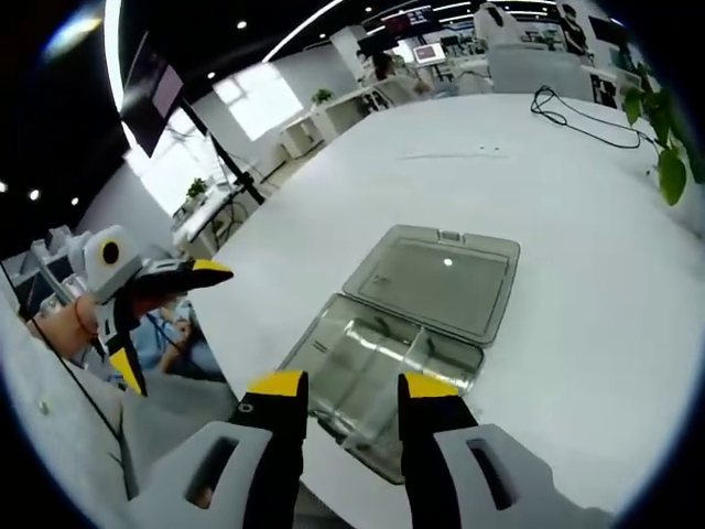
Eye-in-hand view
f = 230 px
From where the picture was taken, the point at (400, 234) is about 11 inches away.
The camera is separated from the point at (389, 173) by 18 inches.
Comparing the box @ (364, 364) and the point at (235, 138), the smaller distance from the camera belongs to the box @ (364, 364).
